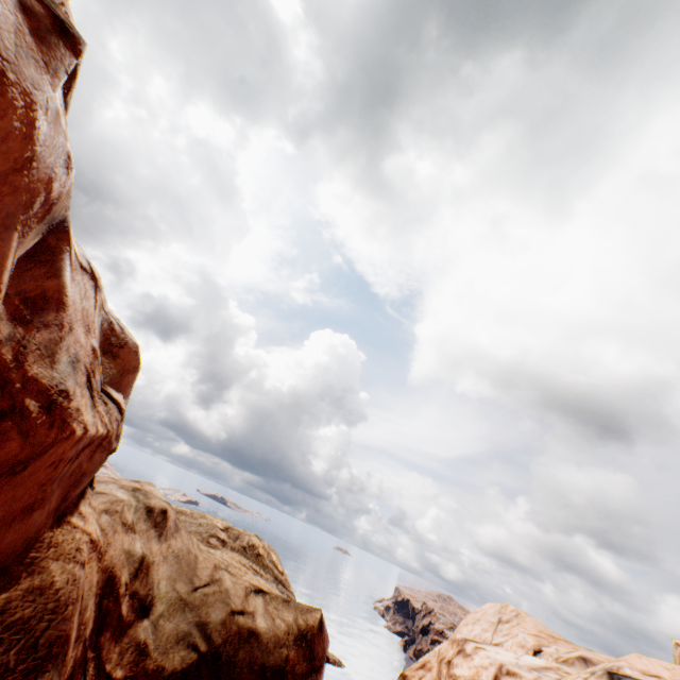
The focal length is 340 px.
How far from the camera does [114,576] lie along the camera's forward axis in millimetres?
5969

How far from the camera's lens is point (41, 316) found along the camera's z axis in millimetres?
4270

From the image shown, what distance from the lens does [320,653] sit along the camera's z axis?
7934 millimetres

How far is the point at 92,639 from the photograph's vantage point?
5227 mm

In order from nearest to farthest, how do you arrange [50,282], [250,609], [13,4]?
[13,4] < [50,282] < [250,609]

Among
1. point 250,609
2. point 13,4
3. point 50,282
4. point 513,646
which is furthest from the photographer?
point 513,646

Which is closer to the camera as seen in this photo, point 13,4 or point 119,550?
point 13,4

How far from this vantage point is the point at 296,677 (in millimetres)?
6988

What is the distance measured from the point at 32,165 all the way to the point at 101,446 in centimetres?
482

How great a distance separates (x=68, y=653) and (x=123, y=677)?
1.83m

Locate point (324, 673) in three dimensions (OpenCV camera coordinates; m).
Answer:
(-3.33, 72.01, 73.50)

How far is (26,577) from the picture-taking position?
162 inches

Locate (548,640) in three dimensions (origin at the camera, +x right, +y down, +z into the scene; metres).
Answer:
(27.58, 39.64, 44.91)

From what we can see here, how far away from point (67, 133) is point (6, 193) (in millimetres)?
1136

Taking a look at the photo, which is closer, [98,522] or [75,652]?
[75,652]

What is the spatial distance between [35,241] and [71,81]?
1851 millimetres

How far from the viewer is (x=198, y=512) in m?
13.5

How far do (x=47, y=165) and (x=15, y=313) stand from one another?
166cm

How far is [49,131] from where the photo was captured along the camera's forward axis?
10.8 ft

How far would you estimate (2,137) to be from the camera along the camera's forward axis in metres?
2.68

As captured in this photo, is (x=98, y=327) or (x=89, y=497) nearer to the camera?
(x=89, y=497)

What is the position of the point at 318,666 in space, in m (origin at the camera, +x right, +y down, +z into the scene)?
(-0.49, 7.32, 7.61)

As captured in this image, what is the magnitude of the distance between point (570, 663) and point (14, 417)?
176ft
